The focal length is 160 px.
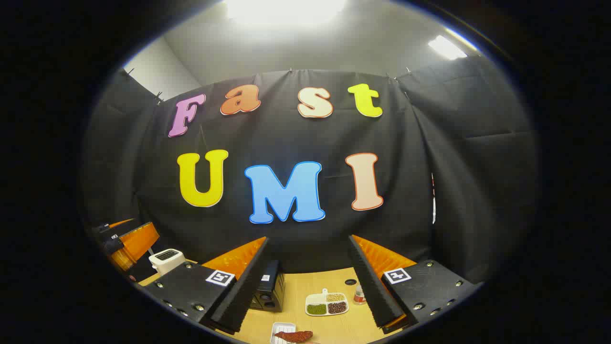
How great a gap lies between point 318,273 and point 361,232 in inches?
12.12

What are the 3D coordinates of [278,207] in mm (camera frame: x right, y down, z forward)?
(-116, 152, 616)

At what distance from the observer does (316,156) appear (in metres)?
0.64

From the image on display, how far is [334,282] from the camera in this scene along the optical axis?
50.5 centimetres

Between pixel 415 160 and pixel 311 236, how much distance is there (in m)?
0.66

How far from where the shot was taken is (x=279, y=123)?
0.64 metres

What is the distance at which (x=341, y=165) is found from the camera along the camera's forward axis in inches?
25.48

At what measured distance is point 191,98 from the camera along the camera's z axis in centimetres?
60.2

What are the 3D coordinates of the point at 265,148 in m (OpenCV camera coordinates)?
(-0.175, -0.132, 0.630)

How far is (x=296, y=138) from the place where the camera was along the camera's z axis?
64.4 cm

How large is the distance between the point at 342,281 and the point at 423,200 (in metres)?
0.60

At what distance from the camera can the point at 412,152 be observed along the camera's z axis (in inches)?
24.96

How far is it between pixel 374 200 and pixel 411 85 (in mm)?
831

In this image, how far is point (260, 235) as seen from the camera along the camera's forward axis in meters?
0.60

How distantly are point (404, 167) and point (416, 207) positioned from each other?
242 millimetres

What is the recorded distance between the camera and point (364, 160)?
2.134ft

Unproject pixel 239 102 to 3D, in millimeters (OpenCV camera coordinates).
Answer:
(-334, -419, 637)

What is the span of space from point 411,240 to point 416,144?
574 millimetres
